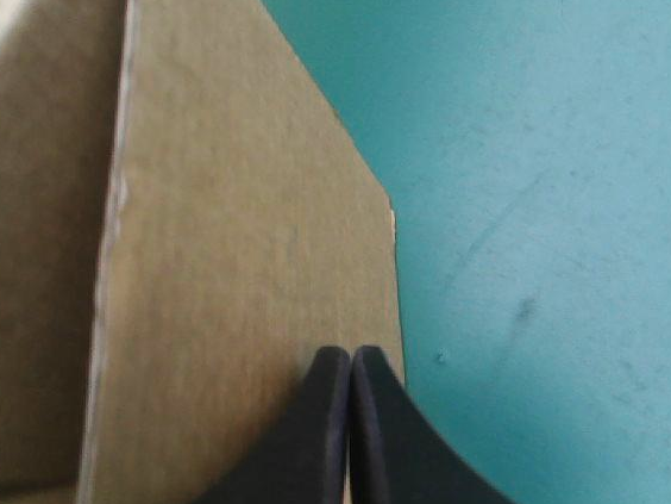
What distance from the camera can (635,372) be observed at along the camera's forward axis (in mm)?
217

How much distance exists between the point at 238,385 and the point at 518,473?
15.7 centimetres

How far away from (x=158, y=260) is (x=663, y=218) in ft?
0.67

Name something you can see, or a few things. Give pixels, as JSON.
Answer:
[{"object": "wall", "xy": [238, 238]}]

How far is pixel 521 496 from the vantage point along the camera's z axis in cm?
21.9

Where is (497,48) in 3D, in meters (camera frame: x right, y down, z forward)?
(0.071, -0.089, 0.256)

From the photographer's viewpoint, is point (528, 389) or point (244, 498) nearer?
point (244, 498)

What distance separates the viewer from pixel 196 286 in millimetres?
94

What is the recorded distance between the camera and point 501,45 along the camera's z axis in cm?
25.6

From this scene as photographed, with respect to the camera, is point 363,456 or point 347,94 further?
point 347,94

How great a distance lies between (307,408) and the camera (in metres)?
0.09

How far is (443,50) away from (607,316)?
5.24 inches

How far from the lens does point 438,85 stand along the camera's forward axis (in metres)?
0.26

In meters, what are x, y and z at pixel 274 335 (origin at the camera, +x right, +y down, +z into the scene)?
(-0.012, 0.017, 0.117)

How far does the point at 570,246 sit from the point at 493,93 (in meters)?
0.07

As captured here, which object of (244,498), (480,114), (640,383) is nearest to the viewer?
(244,498)

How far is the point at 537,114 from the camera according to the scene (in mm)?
246

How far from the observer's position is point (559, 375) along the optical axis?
223 mm
